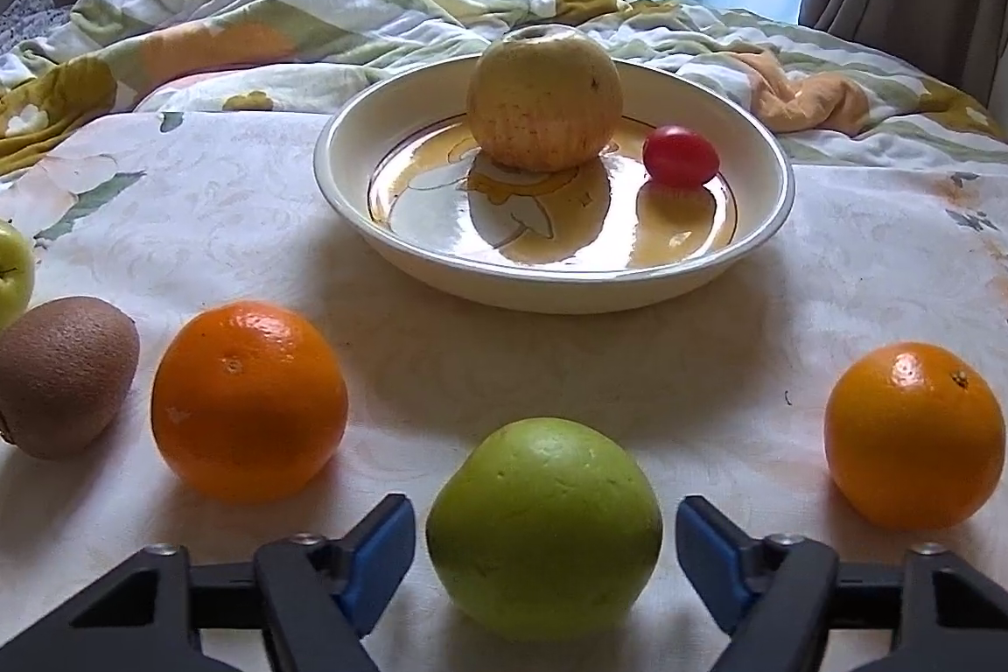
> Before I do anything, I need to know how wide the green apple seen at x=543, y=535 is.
4 cm
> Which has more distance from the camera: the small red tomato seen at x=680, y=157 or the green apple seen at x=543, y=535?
the small red tomato
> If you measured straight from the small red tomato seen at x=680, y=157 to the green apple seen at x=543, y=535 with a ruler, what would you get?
21 cm
